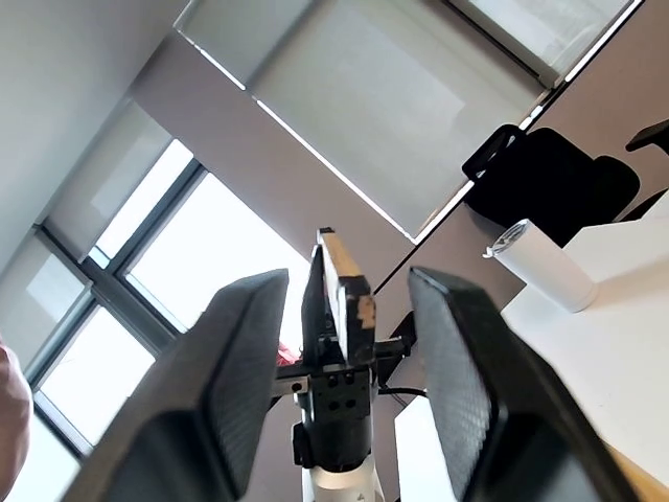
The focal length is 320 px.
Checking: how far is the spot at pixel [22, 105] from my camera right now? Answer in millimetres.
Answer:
About 1429 millimetres
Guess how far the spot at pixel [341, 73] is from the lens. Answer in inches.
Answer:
About 68.9 inches
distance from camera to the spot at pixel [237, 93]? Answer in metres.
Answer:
About 1.771 metres
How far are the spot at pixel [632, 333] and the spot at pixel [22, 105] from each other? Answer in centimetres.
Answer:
About 227.1 centimetres
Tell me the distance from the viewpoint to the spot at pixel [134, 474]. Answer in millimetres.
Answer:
About 48 millimetres
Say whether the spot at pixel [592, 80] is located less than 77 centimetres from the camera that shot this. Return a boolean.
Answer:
False
